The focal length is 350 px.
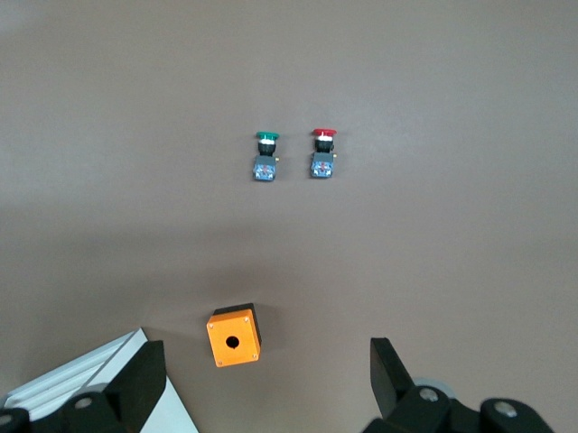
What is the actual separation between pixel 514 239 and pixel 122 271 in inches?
27.45

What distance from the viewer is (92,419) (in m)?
0.096

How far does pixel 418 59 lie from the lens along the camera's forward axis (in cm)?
57.0

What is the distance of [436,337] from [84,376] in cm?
58.1

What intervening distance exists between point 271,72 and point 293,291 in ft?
1.240

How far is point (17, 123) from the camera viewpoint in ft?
1.942

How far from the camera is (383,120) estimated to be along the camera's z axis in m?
0.584

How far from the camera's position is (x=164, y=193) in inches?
23.83

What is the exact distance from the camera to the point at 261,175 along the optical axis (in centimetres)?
57.5

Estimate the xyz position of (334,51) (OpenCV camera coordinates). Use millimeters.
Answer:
(71, -273, 570)

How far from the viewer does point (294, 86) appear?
0.578 metres

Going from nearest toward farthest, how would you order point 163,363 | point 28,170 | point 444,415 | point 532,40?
point 444,415, point 163,363, point 532,40, point 28,170

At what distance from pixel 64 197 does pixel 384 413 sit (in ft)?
2.145

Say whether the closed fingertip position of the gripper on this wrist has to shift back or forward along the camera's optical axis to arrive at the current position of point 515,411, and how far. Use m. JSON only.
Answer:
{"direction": "back", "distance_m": 0.071}

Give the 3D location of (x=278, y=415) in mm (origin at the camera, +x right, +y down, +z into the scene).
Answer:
(-24, 375, 658)

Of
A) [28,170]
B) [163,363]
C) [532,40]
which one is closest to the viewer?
[163,363]

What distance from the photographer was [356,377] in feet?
2.120

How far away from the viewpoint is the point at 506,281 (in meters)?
0.618

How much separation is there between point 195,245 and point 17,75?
411 mm

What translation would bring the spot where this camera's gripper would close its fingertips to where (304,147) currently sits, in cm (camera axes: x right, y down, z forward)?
(3.4, -17.9, 42.8)

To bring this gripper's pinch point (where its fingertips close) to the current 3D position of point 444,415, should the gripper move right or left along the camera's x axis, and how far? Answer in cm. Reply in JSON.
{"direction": "right", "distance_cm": 5.3}

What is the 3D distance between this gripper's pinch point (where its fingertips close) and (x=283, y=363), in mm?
524

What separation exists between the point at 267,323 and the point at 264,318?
1.1 centimetres

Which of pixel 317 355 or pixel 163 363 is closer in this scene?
pixel 163 363

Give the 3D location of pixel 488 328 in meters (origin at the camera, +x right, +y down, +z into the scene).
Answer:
(0.358, 0.202, 0.630)

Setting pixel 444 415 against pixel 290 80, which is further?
pixel 290 80
